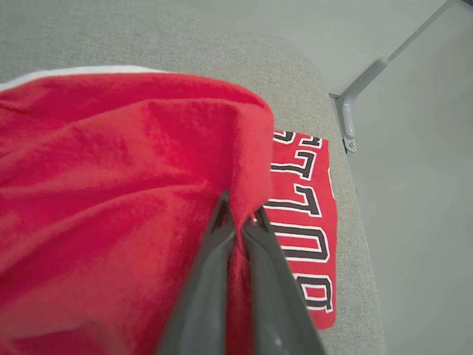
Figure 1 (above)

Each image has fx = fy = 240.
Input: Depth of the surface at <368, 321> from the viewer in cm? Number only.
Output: 20.9
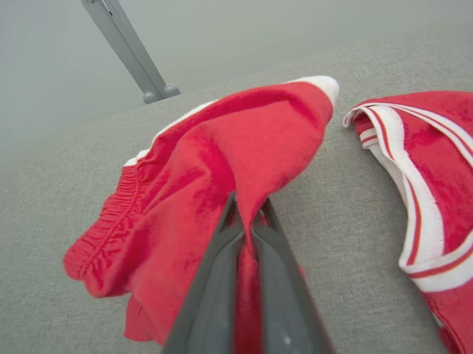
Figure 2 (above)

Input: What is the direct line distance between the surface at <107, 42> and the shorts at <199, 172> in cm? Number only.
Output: 63.9
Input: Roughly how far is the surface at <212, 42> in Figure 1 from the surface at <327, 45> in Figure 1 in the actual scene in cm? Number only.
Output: 48.5
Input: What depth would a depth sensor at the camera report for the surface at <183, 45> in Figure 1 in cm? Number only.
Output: 26.2
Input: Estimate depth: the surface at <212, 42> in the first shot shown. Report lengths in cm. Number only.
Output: 28.4
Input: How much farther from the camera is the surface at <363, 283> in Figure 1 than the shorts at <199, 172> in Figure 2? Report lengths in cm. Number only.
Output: 11.3
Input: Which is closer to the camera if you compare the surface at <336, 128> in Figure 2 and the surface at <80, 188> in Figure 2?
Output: surface at <336, 128> in Figure 2
